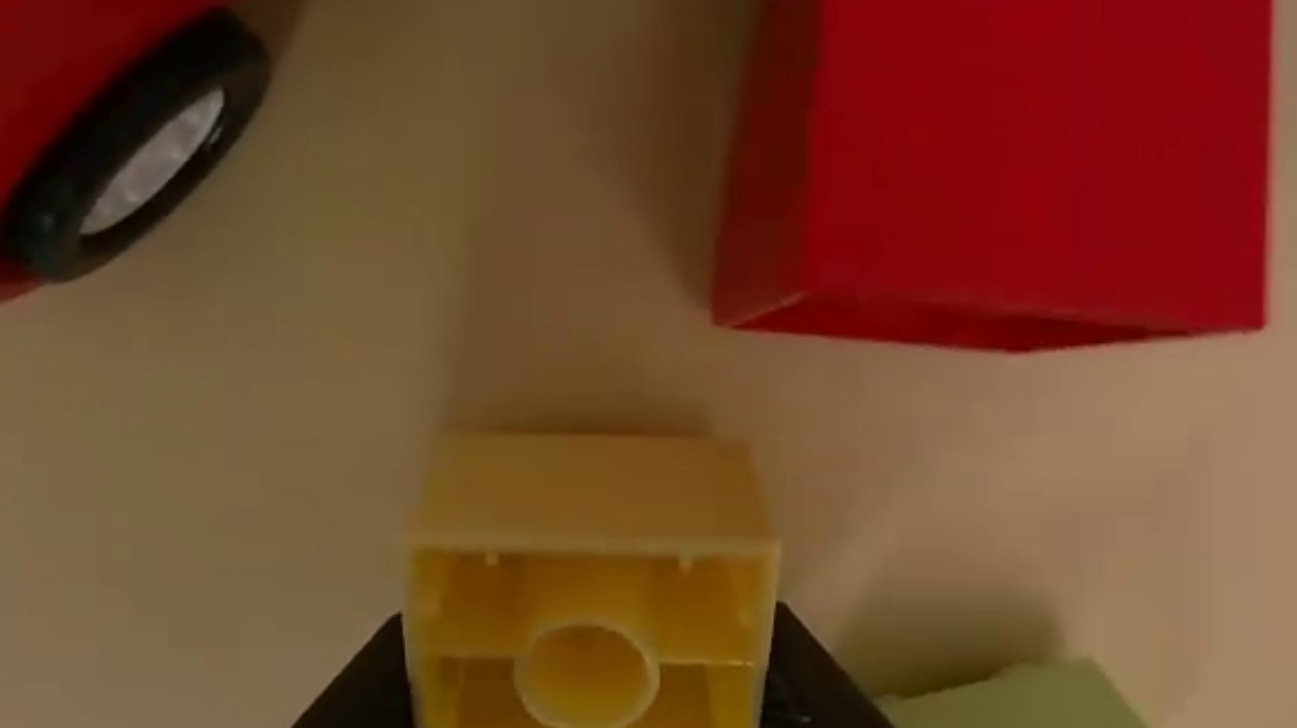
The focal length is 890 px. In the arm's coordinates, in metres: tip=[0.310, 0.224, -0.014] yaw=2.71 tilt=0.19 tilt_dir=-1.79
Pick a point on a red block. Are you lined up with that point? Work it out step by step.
Red block: pixel (1025, 110)
Spot straight below the gripper: (593, 656)
Gap right in the picture ≈ 0.031 m
Gap up in the picture ≈ 0.057 m
Picture right, in the arm's axes = (cos(yaw), sin(yaw)) = (cos(2.71), sin(2.71)) = (-0.908, 0.418)
Picture up, in the arm's axes = (-sin(yaw), cos(yaw)) = (-0.418, -0.908)
Move = gap right × picture right + gap up × picture up = 0.031 × (-0.908, 0.418) + 0.057 × (-0.418, -0.908) = (-0.052, -0.039) m
Target = tip + move = (0.310, 0.224) + (-0.052, -0.039) = (0.258, 0.185) m
Distance to move = √((-0.052)² + (-0.039)²) = 0.065 m
Lined up (within 0.02 m)? 0.065 ≥ 0.02, so no
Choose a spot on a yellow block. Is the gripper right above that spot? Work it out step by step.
Yellow block: pixel (592, 497)
Spot straight below the gripper: (593, 656)
Gap right in the picture ≈ 0.001 m
Gap up in the picture ≈ 0.022 m
Picture right, in the arm's axes = (cos(yaw), sin(yaw)) = (cos(2.71), sin(2.71)) = (-0.908, 0.418)
Picture up, in the arm's axes = (-sin(yaw), cos(yaw)) = (-0.418, -0.908)
Move = gap right × picture right + gap up × picture up = 0.001 × (-0.908, 0.418) + 0.022 × (-0.418, -0.908) = (-0.010, -0.020) m
Target = tip + move = (0.310, 0.224) + (-0.010, -0.020) = (0.300, 0.204) m
Distance to move = √((-0.010)² + (-0.020)²) = 0.022 m
Lined up (within 0.02 m)? 0.022 ≥ 0.02, so no
